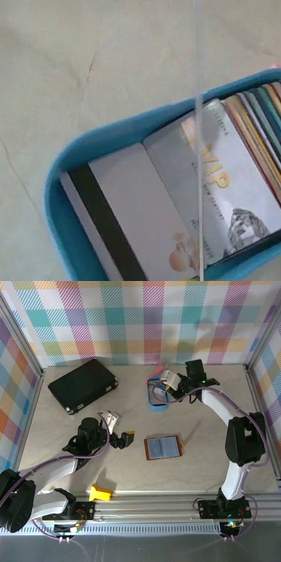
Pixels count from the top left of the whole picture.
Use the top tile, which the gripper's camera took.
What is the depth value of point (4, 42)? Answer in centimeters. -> Roughly 27.0 centimetres
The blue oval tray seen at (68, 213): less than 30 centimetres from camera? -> Yes
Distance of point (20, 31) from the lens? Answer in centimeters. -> Roughly 27.5 centimetres
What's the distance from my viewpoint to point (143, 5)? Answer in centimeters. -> Roughly 30.2 centimetres
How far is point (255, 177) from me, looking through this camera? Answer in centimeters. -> Roughly 23.9 centimetres
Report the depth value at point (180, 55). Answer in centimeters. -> Roughly 29.6 centimetres
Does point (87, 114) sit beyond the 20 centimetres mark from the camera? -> Yes
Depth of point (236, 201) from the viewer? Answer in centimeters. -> Roughly 24.0 centimetres
